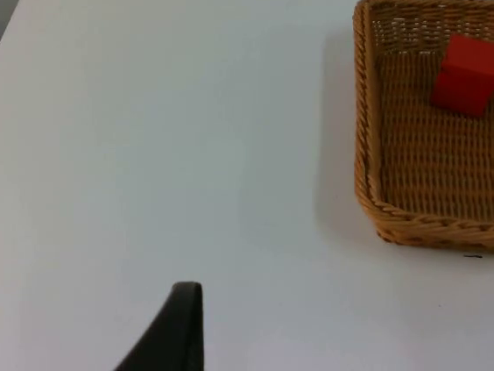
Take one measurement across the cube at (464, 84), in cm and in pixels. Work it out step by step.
True span ≈ 7.0 cm
Endpoints: (457, 113), (476, 38)
Span in the image = √((476 - 457)² + (113 - 38)²) = 77 px
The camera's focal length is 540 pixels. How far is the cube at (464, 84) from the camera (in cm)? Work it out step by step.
Depth = focal length · true span / span in the image = 540 · 7.0 / 77 = 49.1 cm
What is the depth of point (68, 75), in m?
0.61
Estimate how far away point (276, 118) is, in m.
0.55
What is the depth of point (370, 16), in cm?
55.5
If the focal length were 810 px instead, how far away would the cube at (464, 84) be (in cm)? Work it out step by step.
Depth = focal length · true span / span in the image = 810 · 7.0 / 77 = 73.6 cm
